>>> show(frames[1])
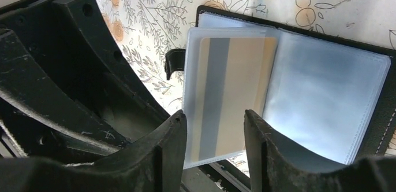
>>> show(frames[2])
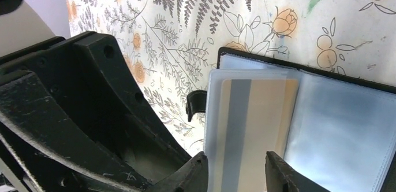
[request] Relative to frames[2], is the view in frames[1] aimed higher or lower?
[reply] lower
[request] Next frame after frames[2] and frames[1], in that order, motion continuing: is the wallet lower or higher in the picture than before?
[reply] higher
